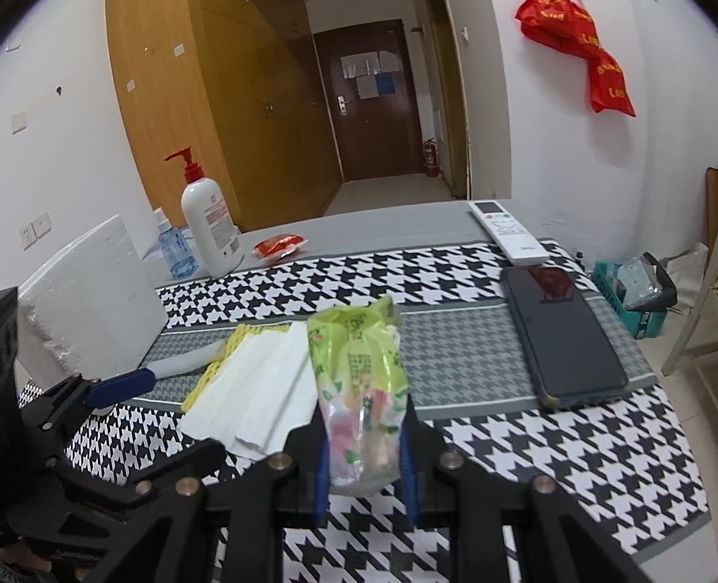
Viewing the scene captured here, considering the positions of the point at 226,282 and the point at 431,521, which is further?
the point at 226,282

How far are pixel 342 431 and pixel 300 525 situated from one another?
0.04m

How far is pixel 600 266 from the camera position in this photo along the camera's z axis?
1.22 meters

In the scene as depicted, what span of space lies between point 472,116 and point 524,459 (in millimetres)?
1896

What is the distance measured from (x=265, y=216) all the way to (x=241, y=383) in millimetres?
1671

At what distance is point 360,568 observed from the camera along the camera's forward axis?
0.375ft

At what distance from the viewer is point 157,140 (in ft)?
4.11

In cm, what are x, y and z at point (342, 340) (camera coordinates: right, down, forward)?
(-0.6, 1.9, 11.7)

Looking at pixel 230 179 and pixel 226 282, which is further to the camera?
pixel 230 179

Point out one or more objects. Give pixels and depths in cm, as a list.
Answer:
- green tissue pack (359, 378): 10.8 cm

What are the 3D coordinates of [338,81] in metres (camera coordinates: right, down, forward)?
(-0.255, -2.534, 3.099)

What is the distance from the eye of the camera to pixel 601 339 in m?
0.19

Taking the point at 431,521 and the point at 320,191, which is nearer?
the point at 431,521

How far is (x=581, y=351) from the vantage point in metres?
0.19

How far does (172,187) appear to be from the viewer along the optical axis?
1.42 metres

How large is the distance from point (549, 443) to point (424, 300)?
7.02 inches

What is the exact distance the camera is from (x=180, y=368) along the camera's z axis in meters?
0.27

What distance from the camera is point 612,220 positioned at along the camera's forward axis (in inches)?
43.55
